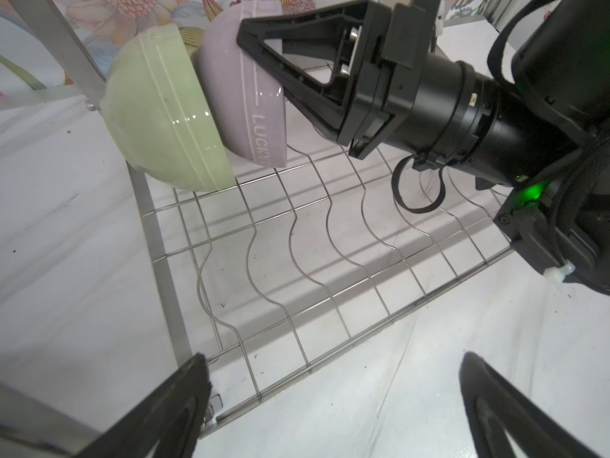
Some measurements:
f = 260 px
Prompt: Suppose a sheet of paper hides the photo's left half. Would most of the pale green bowl seen at [157, 116] be hidden?
Response: Yes.

Prompt: If a hand at the photo's centre retreats from the pale green bowl seen at [157, 116], does it go right or left?
Response: Right.

